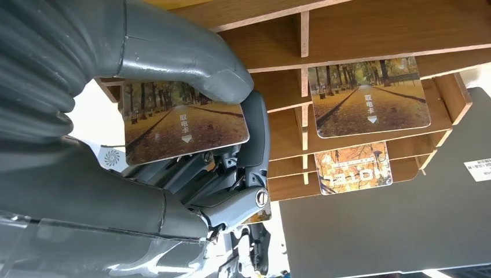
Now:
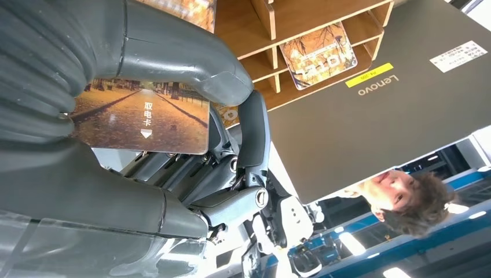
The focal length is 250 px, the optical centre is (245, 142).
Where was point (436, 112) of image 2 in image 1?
[460, 223]
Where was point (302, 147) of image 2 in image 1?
[307, 219]
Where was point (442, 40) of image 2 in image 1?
[482, 145]
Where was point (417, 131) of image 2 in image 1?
[434, 240]
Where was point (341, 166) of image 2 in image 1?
[343, 253]
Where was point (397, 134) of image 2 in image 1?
[411, 235]
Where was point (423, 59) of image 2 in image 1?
[458, 163]
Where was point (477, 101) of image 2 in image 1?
out of view
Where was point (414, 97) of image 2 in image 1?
[438, 199]
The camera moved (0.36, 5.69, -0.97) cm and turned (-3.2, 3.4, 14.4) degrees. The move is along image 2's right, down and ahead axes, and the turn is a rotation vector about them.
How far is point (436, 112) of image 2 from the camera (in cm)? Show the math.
Same point in image 1: (460, 223)
Lens distortion: small
Without the rotation = (460, 223) rotated by (3.2, -3.4, -14.4) degrees = (444, 154)
Shift in y = 154 − 112 = 42 px
Pixels from centre = 154 − 142 = 12 px
Depth = (focal length × move down − pixels from centre × move ahead) ÷ shift = (250 × 5.69 − 12 × (-0.97)) ÷ 42 = (1422.5 − (-11.64)) ÷ 42 = 1434.14 ÷ 42 = 34.1 cm
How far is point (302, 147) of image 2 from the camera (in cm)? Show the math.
Same point in image 1: (307, 219)
Lens distortion: small
Without the rotation = (307, 219) rotated by (3.2, -3.4, -14.4) degrees = (306, 188)
Shift in y = 188 − 147 = 41 px
Pixels from centre = 188 − 142 = 46 px
Depth = (focal length × move down − pixels from centre × move ahead) ÷ shift = (250 × 5.69 − 46 × (-0.97)) ÷ 41 = (1422.5 − (-44.62)) ÷ 41 = 1467.12 ÷ 41 = 35.8 cm
